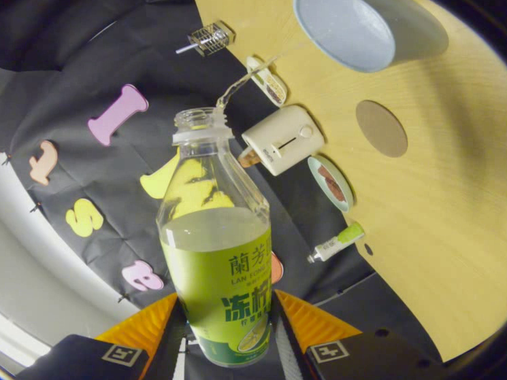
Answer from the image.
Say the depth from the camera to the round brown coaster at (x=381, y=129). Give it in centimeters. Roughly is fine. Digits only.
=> 33
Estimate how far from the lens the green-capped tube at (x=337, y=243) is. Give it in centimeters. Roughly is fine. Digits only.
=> 69
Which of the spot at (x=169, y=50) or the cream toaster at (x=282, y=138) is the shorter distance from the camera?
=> cream toaster at (x=282, y=138)
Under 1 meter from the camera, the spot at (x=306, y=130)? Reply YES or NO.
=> YES
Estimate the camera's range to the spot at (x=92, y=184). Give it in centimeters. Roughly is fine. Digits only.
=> 77
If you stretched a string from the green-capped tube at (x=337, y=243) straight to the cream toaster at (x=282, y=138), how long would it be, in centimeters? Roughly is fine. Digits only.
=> 45
